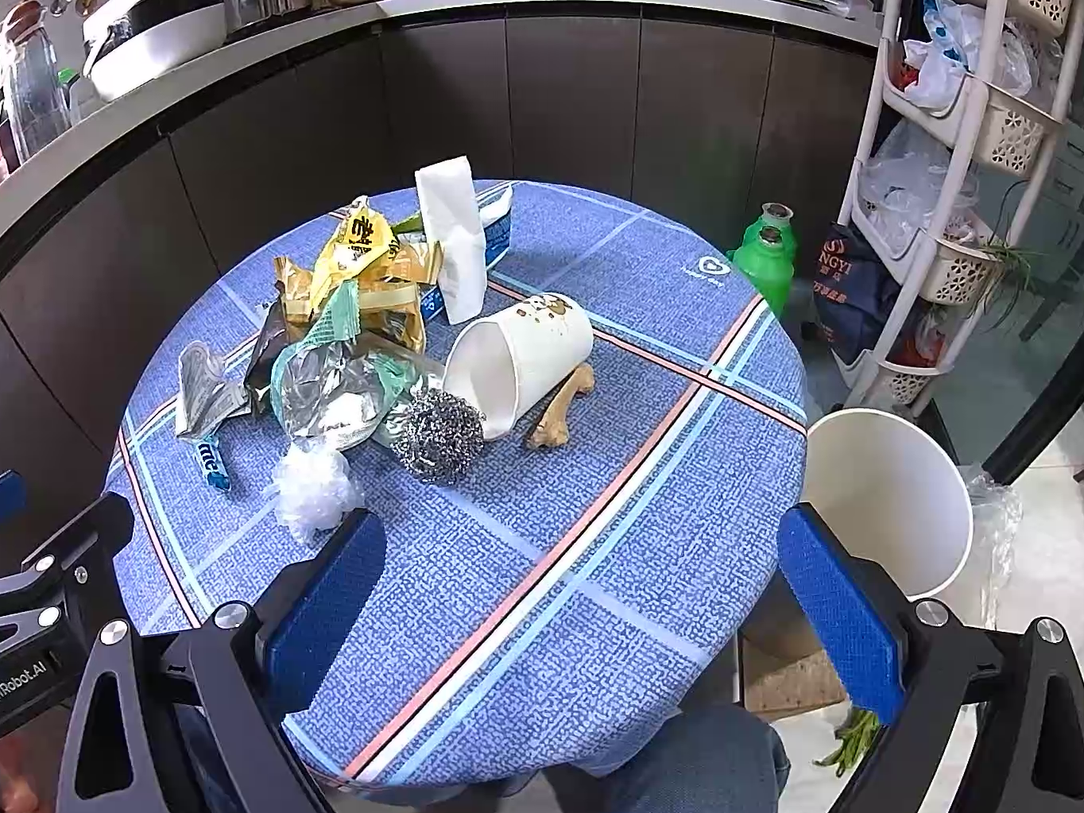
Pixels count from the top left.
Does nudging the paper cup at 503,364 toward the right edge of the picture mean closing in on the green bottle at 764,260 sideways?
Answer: Yes
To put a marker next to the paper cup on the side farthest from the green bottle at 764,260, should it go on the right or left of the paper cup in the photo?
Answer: Left
